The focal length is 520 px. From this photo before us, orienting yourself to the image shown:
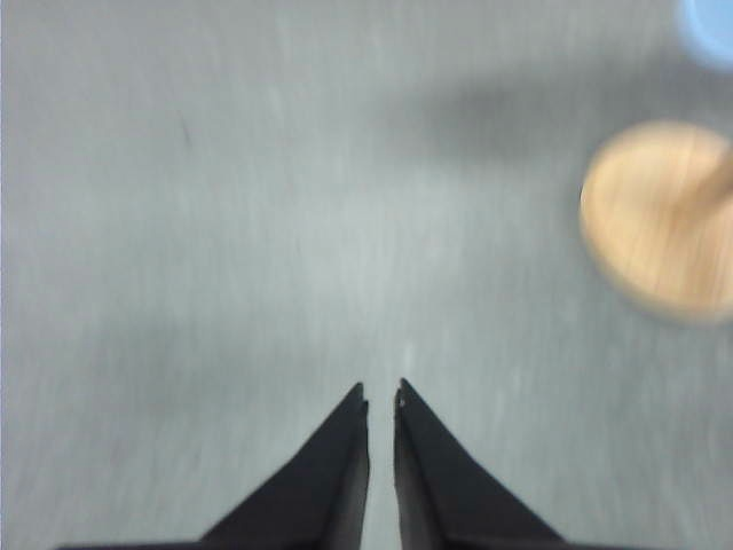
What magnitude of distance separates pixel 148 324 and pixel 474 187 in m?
0.268

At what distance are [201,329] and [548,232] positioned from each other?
271 mm

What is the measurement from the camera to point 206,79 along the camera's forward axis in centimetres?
45.2

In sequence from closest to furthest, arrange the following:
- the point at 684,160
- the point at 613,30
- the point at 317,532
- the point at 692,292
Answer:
the point at 317,532 < the point at 692,292 < the point at 684,160 < the point at 613,30

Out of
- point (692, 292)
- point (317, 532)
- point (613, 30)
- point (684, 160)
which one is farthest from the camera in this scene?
point (613, 30)

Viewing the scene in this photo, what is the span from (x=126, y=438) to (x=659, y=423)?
0.354m

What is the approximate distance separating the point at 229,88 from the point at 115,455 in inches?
11.85

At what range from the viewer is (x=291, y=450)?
340mm

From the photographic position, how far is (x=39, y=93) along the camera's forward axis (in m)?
0.441

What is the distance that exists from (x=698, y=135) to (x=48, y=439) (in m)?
0.535

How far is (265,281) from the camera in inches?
15.13

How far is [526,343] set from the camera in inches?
14.72

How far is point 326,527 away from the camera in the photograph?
73mm

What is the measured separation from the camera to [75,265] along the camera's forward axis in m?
0.383

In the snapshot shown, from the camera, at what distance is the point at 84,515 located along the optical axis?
0.321 meters

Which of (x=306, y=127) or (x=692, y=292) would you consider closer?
(x=692, y=292)

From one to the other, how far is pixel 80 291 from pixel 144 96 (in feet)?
0.580

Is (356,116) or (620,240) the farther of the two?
(356,116)

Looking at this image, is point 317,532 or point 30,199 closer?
point 317,532

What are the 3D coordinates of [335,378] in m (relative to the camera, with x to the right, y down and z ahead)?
(-0.032, 0.072, 0.359)

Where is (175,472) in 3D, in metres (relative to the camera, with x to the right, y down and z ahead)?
(-0.131, 0.126, 0.332)

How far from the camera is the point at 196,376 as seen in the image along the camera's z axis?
356 mm

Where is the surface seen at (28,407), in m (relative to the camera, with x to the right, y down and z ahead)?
(-0.233, 0.088, 0.345)
